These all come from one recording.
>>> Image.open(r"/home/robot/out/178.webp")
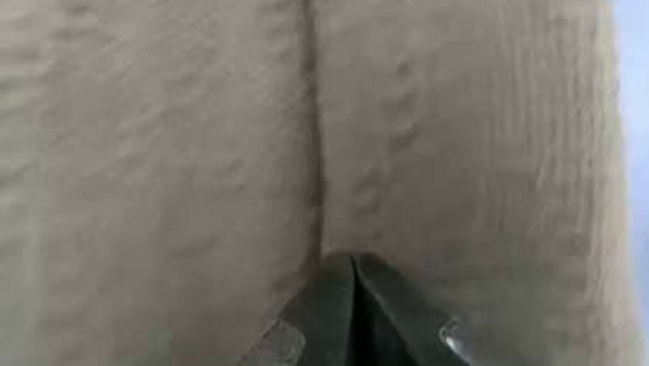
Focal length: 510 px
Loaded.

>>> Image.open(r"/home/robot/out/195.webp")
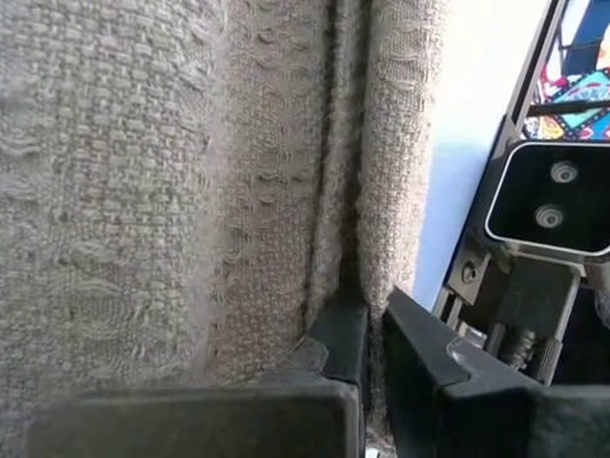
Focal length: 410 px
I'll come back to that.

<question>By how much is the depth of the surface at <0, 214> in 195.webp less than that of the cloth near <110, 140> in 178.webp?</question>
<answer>27 millimetres</answer>
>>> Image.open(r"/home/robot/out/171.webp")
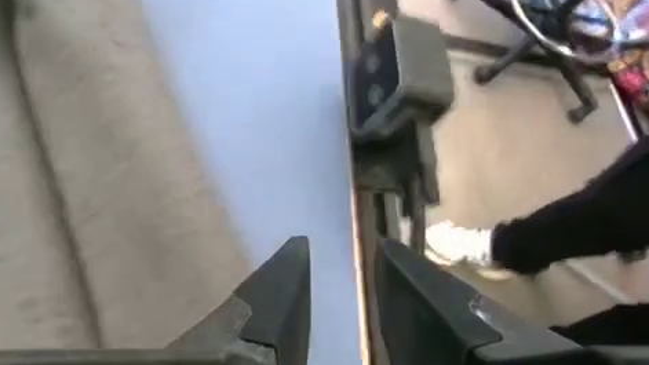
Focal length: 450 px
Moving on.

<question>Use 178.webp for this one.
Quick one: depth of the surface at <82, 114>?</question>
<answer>105 millimetres</answer>
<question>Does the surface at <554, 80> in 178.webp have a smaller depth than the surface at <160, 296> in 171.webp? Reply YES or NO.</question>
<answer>YES</answer>
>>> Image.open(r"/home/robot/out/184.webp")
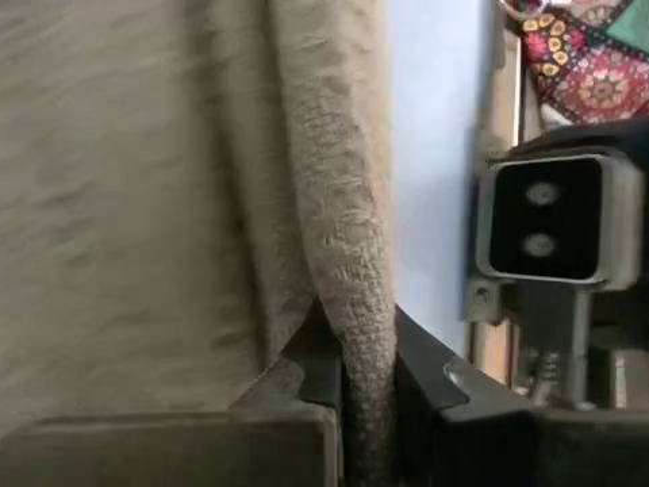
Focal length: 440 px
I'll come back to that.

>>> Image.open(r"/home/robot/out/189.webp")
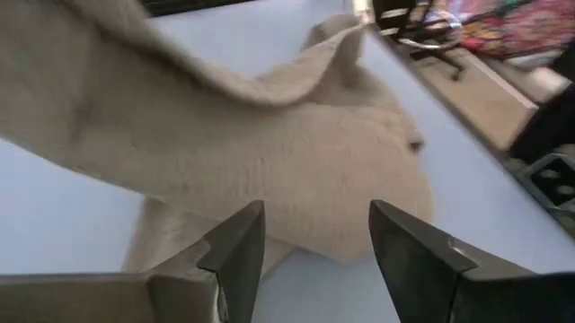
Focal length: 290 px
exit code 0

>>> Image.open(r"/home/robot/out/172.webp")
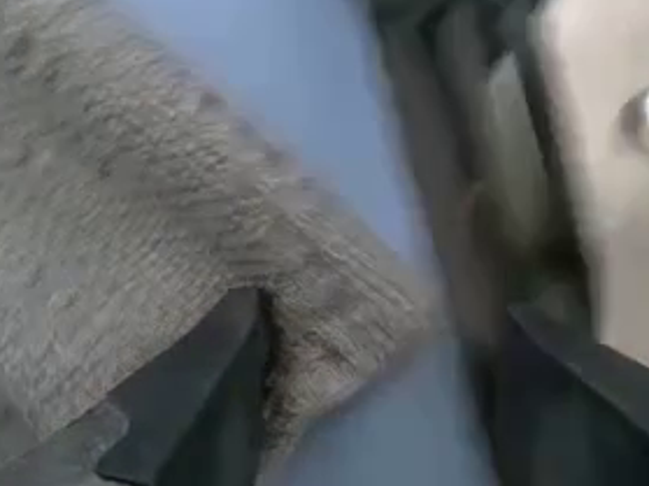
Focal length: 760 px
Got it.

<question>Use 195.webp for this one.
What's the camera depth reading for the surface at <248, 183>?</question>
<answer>106 millimetres</answer>
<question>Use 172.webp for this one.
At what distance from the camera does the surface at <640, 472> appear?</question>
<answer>70 millimetres</answer>
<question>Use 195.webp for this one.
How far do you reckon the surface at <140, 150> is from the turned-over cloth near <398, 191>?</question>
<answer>56 millimetres</answer>
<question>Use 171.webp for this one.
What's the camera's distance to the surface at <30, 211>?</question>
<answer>155 millimetres</answer>
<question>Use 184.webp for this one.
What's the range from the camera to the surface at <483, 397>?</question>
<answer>61 millimetres</answer>
